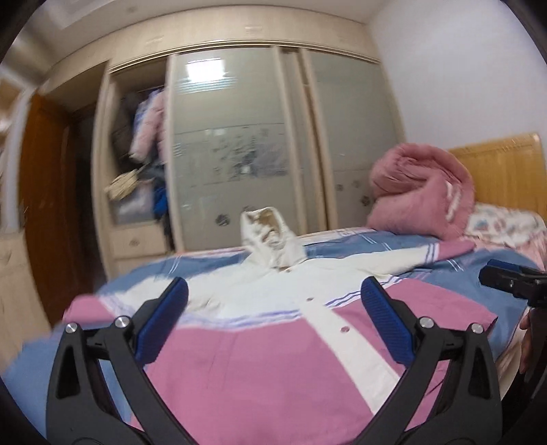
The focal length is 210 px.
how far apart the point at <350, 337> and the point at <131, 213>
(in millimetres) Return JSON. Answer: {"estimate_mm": 1440}
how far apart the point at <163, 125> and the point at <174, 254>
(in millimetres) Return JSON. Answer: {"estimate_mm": 887}
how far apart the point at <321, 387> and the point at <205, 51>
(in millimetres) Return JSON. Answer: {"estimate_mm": 1820}
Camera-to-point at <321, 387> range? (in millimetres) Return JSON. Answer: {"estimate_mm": 184}
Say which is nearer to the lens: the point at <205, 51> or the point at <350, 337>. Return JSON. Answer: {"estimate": "point at <350, 337>"}
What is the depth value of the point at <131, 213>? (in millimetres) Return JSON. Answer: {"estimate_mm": 1191}
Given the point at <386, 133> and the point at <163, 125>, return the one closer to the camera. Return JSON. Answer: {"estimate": "point at <163, 125>"}
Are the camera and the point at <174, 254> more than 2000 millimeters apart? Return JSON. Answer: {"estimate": false}
